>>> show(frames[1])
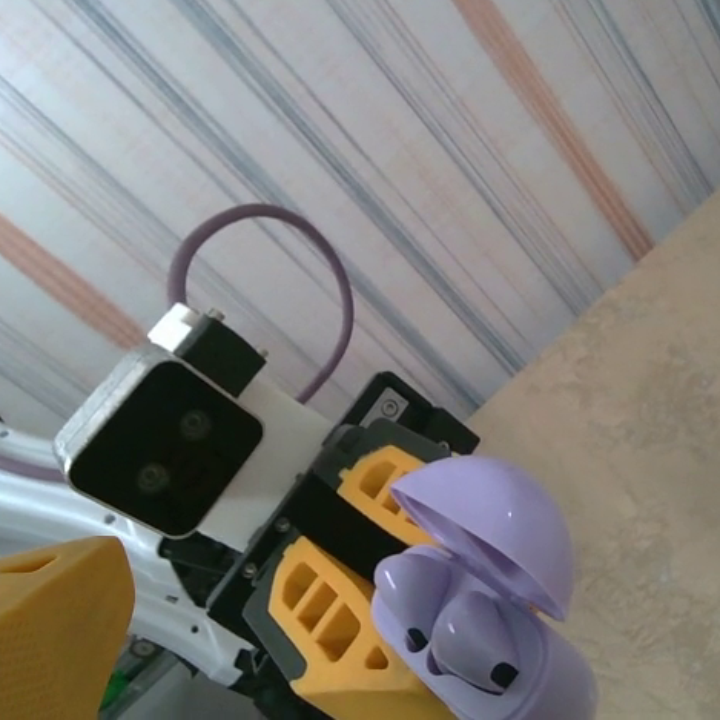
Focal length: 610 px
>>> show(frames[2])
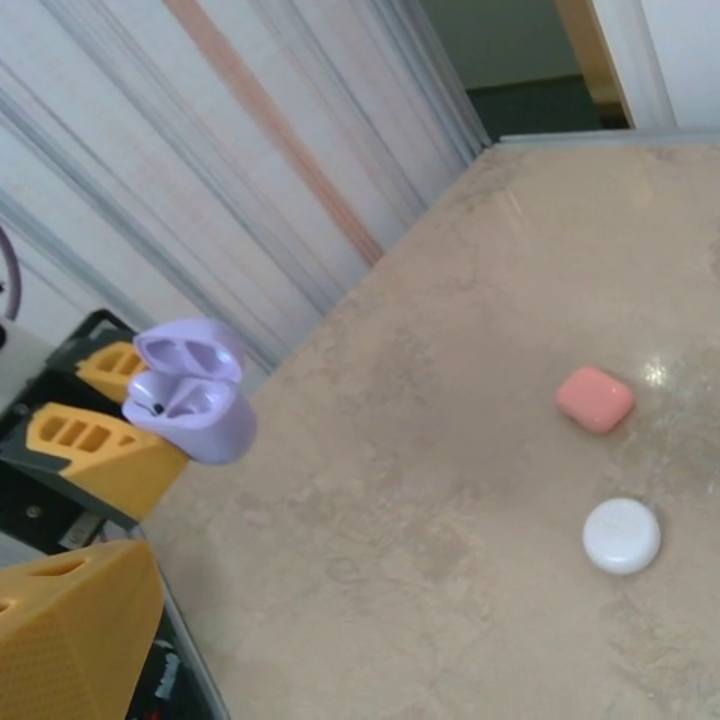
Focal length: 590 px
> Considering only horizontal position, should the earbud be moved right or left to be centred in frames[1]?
Left
